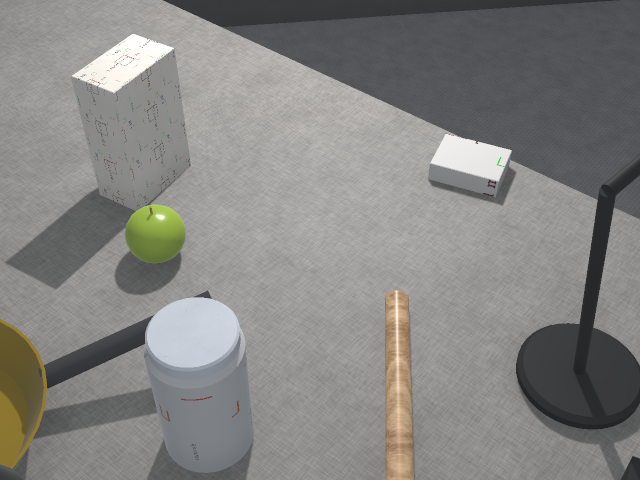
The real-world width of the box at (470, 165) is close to 87 mm.
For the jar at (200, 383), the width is 79 mm.
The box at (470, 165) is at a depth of 1010 mm.
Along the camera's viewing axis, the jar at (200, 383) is 649 mm out.
